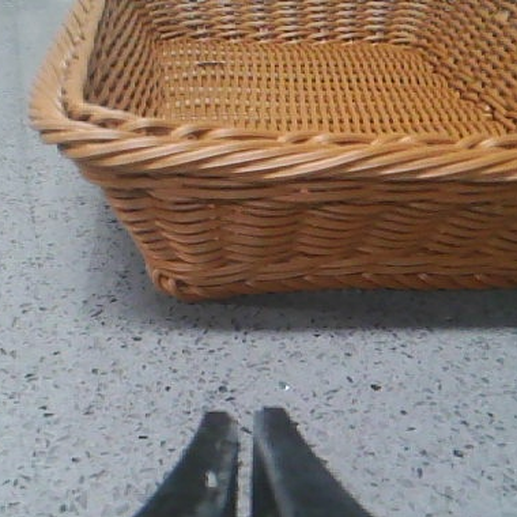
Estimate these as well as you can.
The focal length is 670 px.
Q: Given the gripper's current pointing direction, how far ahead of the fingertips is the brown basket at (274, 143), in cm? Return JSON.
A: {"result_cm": 7.5}
